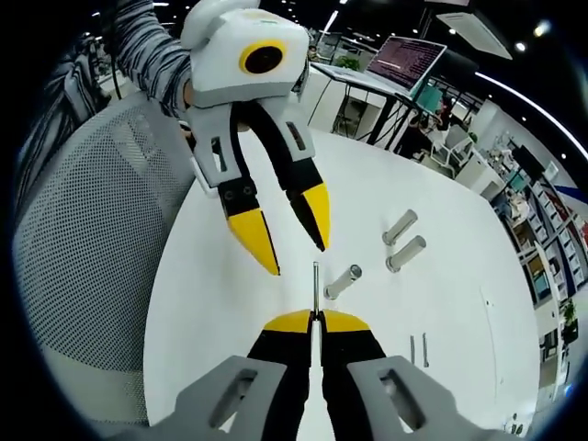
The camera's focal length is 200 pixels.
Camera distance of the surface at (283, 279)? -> 20.7 centimeters
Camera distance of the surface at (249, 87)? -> 10.1 centimeters
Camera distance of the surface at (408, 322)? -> 20.7 centimeters
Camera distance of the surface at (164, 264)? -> 17.4 centimeters
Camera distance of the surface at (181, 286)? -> 16.7 centimeters
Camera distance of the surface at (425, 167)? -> 55.3 centimeters
